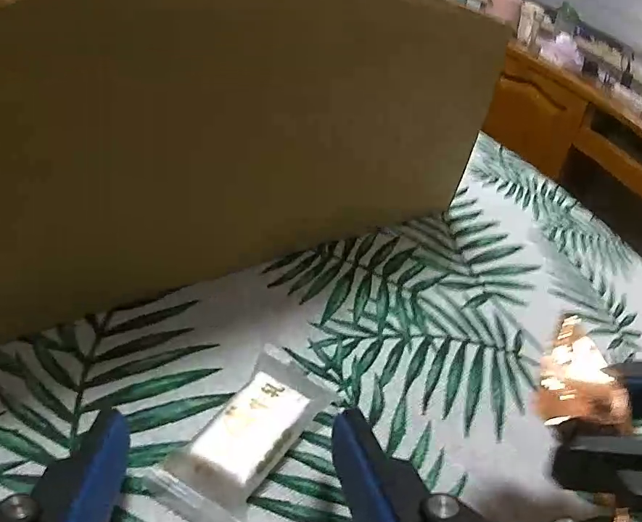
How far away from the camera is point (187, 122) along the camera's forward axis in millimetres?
130

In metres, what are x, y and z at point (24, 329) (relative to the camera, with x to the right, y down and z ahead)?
(-0.113, 0.025, 0.142)

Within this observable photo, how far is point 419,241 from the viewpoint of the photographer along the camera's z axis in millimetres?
241

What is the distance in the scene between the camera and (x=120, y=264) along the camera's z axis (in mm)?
152

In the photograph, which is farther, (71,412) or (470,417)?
(470,417)

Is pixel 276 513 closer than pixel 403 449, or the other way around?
pixel 276 513

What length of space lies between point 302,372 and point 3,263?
0.369ft

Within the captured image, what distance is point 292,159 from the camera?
168mm

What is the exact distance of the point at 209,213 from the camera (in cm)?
16.2

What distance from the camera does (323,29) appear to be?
13.5 cm

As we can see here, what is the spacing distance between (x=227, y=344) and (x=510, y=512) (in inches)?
4.98

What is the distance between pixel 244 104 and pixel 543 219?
0.254 m

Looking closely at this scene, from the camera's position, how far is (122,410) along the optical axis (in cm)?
13.3

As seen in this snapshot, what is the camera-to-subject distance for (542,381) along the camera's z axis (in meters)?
0.104

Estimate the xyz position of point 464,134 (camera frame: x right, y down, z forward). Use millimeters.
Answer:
(80, -68, 228)

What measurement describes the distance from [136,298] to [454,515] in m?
0.145

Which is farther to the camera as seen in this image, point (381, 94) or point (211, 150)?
point (381, 94)

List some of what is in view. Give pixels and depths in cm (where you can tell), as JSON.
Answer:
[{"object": "large open cardboard box", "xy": [122, 136], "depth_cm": 12.0}, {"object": "white snack packet", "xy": [249, 440], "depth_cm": 12.2}, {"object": "wooden desk", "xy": [601, 127]}, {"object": "leaf-print cloth", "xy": [421, 286], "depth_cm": 21.5}, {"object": "brown packet", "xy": [579, 381], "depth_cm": 10.3}]
